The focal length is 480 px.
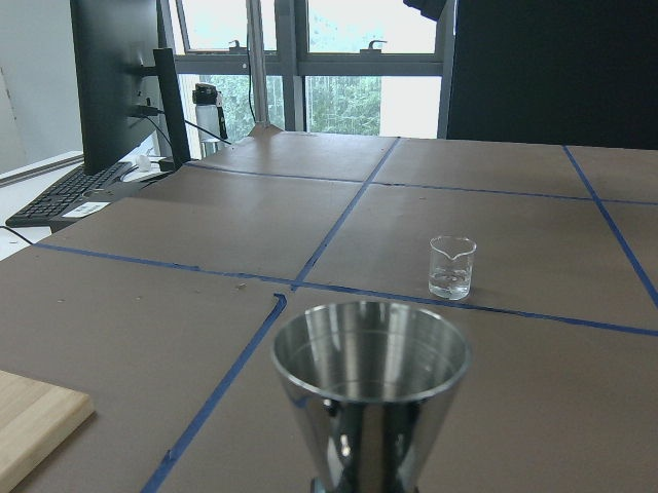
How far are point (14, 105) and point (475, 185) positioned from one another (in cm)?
192.9

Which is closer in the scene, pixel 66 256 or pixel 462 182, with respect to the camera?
pixel 66 256

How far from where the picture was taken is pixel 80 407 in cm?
37.1

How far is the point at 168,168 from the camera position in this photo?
4.029 feet

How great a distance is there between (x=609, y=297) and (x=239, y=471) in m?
0.436

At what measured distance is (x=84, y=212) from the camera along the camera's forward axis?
2.900 feet

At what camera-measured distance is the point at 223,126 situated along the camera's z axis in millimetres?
1266

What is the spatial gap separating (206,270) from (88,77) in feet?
1.463

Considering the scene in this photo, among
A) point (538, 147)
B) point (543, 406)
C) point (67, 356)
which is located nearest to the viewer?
point (543, 406)

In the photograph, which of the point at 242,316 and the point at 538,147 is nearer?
the point at 242,316

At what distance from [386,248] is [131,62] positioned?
27.39 inches

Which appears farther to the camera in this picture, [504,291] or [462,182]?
[462,182]

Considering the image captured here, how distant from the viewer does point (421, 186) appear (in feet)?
2.925

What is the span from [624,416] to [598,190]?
588 mm

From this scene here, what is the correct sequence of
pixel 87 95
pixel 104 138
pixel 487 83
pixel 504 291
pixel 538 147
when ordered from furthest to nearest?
pixel 487 83
pixel 538 147
pixel 104 138
pixel 87 95
pixel 504 291

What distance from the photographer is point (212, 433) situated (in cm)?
36.5

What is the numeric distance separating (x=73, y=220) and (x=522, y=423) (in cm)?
79.5

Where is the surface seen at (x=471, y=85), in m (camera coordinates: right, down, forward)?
(0.527, -0.608, 1.777)

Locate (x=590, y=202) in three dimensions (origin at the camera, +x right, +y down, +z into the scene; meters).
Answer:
(0.438, -0.078, 0.800)

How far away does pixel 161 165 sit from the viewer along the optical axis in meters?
1.255

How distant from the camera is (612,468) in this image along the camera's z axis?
0.331m

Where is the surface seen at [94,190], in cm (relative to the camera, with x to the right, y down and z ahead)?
(-49.7, -12.4, 100.9)

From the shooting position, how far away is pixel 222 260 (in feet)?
2.061
